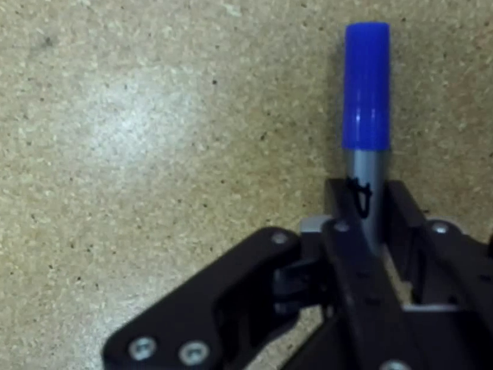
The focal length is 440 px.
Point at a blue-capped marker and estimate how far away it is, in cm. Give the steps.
Location: (367, 35)
Edges: (342, 138), (389, 138)
Apparent size = 389 - 342 = 47 px
Real size ~ 1.6 cm
Distance from the camera = focal length * real size / apparent size = 440 * 1.6 / 47 = 15.0 cm
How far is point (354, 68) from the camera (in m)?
0.15
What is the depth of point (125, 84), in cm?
15.6
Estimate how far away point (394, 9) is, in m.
0.15
